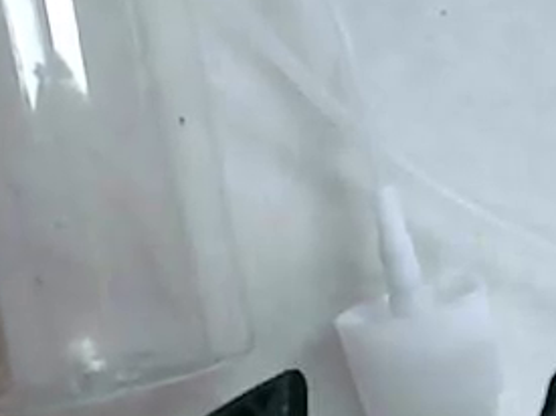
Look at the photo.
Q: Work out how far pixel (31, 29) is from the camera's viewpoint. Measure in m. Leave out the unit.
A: 0.158
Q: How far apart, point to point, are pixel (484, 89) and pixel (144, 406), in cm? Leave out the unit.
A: 7.9
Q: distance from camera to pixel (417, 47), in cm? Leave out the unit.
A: 15.4
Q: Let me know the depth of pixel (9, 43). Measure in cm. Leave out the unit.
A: 15.8
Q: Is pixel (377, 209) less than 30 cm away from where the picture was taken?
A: yes
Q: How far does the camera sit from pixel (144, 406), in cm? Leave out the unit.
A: 15.6
